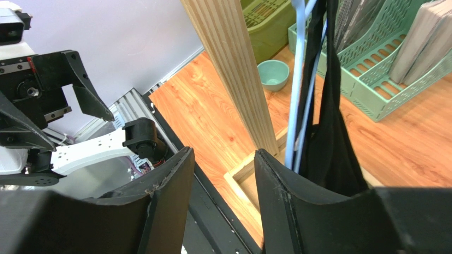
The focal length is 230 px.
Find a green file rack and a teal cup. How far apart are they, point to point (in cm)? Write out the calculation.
Green file rack: at (392, 79), depth ≈ 55.9 cm
Teal cup: at (273, 74), depth ≈ 65.1 cm
Offset in the image plane ≈ 27.9 cm
Depth offset = 65.1 - 55.9 = 9.2 cm
Straight-line distance = √(offset in the image plane² + depth offset²) = √(27.9² + 9.2²) = 29.4 cm
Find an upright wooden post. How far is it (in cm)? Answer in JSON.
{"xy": [233, 68], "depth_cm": 26.2}
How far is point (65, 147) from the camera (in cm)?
56.8
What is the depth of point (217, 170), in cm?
60.3
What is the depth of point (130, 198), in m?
0.066
